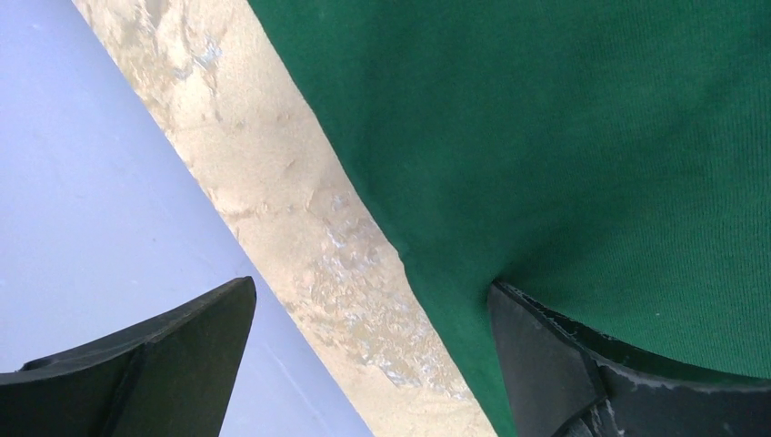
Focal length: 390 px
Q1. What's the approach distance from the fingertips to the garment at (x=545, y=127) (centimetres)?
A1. Approx. 1.1 centimeters.

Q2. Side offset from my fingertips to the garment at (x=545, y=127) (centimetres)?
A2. From here, 5.0 centimeters to the right.

